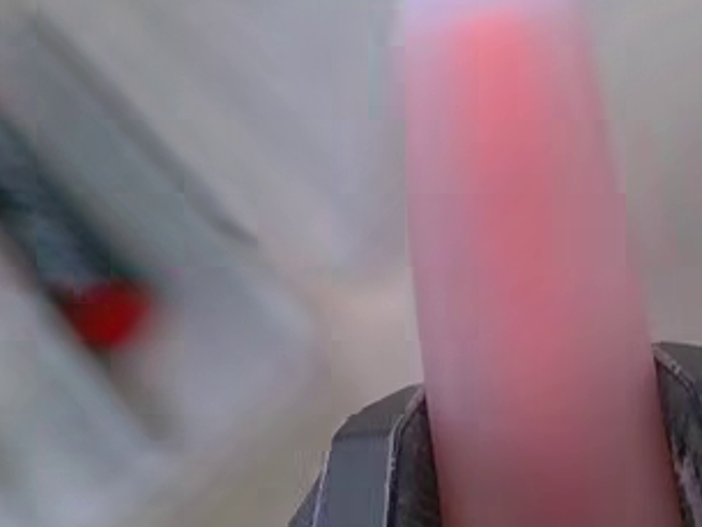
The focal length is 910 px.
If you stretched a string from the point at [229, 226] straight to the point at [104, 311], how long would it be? 33 millimetres.
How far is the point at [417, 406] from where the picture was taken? 95 millimetres.
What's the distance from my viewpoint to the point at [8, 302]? 214 millimetres.
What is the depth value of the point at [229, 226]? 216 millimetres.
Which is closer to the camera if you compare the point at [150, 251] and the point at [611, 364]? The point at [611, 364].
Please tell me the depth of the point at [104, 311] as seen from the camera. 209 millimetres.
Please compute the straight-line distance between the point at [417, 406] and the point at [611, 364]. 21 millimetres.
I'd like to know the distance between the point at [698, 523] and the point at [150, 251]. 162 millimetres.
